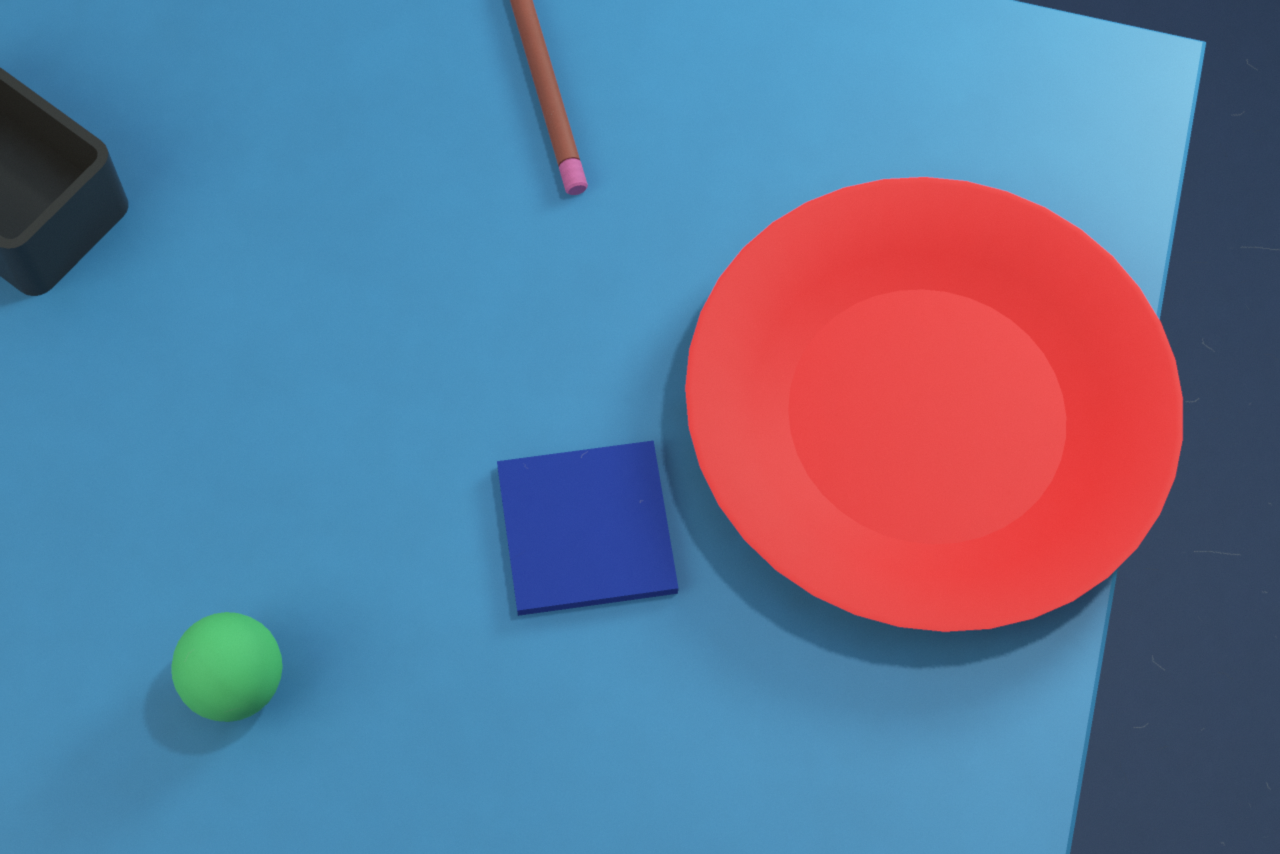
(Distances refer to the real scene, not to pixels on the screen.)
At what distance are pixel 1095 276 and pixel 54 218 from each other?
1.450 ft

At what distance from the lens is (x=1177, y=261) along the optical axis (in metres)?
1.758

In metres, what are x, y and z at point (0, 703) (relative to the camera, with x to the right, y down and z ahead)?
(-0.255, 0.110, 0.854)

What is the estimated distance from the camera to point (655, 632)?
872mm

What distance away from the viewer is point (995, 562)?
0.877m

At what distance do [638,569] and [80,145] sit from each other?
0.302 m

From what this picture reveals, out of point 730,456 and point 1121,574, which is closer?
point 730,456

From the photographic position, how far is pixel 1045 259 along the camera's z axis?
36.42 inches

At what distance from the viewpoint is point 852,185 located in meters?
0.957

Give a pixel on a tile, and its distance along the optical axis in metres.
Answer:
(586,528), 0.882 metres

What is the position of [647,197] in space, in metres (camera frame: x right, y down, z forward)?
(0.003, -0.102, 0.952)

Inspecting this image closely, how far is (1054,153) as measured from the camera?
38.02 inches

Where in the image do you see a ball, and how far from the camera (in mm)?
(226, 667), 819 mm

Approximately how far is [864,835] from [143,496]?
0.327 metres

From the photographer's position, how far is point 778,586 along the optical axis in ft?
2.889

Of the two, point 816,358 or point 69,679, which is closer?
point 69,679

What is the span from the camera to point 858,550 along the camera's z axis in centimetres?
87.8

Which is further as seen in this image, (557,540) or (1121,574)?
(1121,574)

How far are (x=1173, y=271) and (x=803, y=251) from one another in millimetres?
910
